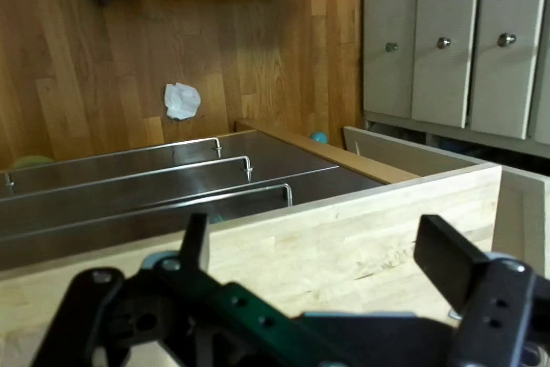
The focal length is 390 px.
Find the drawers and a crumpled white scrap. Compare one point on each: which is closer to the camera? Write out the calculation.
Drawers: pixel (125, 232), depth ~ 50.3 cm
Crumpled white scrap: pixel (181, 102), depth ~ 123.7 cm
Compare the depths: 50.3 < 123.7
Closer: drawers
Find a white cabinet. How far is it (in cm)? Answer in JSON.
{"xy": [440, 74], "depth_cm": 106.2}
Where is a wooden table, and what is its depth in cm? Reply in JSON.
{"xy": [299, 270], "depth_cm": 50.0}
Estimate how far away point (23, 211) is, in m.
0.639
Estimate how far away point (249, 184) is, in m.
0.679
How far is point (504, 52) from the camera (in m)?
0.886
